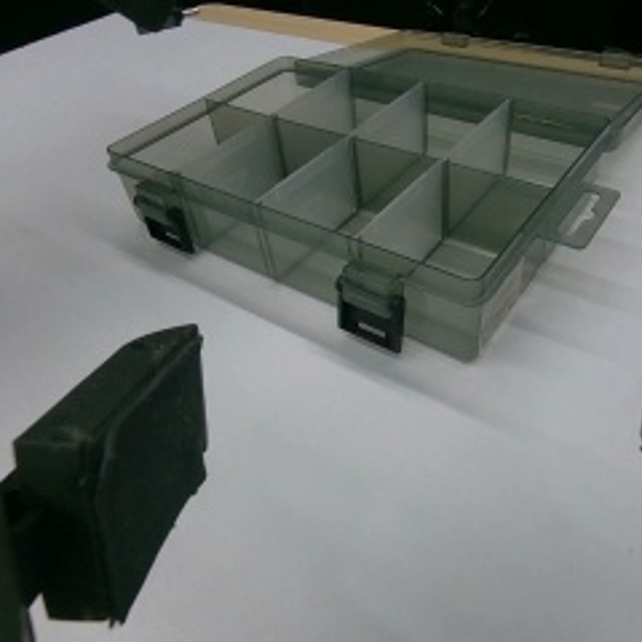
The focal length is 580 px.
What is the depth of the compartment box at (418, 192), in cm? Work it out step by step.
Physical span ≈ 21.6 cm
Edges: (110, 156), (606, 215)
Span in pixels = sqrt((606 - 110)^2 + (215 - 156)^2) = 499 px
Distance from the camera = focal length * physical span / span in pixels = 580 * 21.6 / 499 = 25.1 cm
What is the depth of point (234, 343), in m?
0.231
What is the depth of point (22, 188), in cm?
33.2
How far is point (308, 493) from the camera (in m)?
0.181
